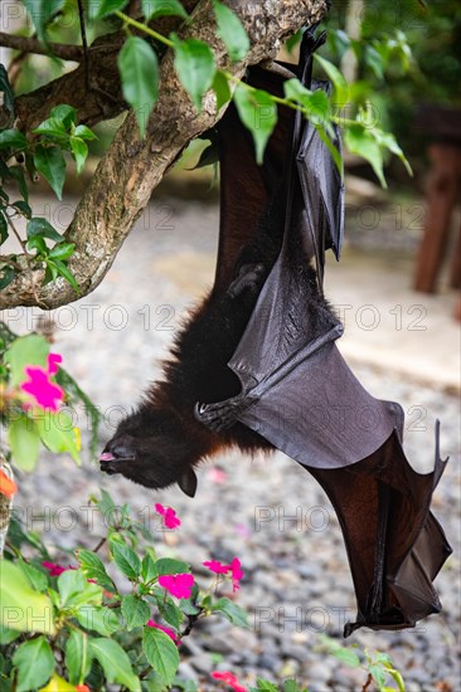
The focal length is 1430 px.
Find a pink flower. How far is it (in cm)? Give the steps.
Location: (42, 389)
Opposite edges: (25, 368), (58, 407)
Size in pixels = √((58 - 25)² + (407 - 368)²) = 51 px
Real size ≈ 3.7 cm
Depth = focal length · real size / size in pixels = 1430 · 3.7 / 51 = 103.7 cm
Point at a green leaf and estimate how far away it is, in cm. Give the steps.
Location: (139, 78)
Opposite edges: (135, 37), (142, 136)
Size in pixels = √((142 - 135)² + (136 - 37)²) = 99 px
Real size ≈ 6.8 cm
Depth = focal length · real size / size in pixels = 1430 · 6.8 / 99 = 98.2 cm
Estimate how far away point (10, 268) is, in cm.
126.1
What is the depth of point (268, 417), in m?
1.417
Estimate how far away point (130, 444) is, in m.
1.482
